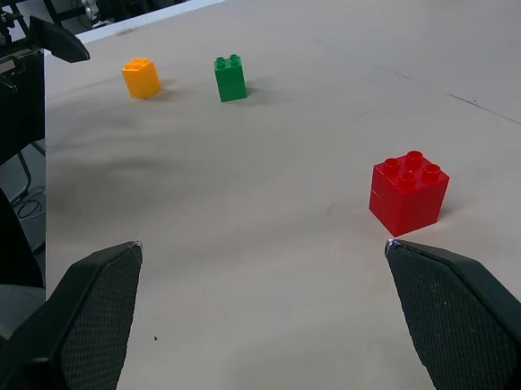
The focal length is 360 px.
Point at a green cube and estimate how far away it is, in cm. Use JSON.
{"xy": [229, 69], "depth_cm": 36.8}
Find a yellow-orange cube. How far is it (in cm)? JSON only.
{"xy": [139, 72], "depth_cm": 41.9}
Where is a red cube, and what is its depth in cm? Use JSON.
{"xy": [408, 184], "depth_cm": 19.0}
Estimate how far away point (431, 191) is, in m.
0.19
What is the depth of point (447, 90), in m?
0.31
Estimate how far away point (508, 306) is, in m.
0.06
